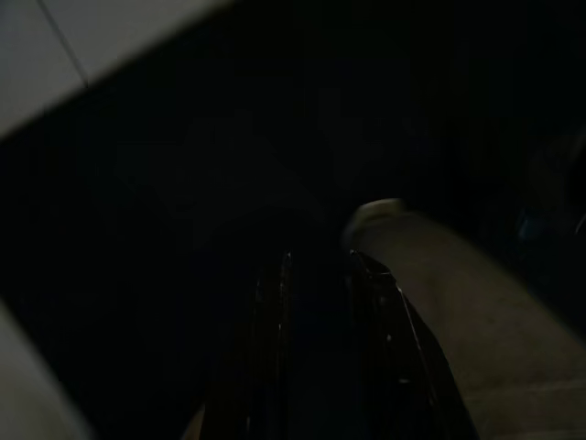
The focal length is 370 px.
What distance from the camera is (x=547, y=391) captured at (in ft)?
0.28

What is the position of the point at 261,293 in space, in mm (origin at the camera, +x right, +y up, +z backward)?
(-7, -16, -82)

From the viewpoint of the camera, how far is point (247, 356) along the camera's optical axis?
0.07 metres

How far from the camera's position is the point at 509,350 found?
0.331 feet

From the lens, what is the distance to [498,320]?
0.365ft

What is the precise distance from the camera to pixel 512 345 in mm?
102

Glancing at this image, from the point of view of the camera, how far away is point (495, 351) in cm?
10.2

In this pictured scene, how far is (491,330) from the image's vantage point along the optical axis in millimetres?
109

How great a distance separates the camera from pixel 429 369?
0.220 ft

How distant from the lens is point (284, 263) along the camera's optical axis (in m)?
0.10
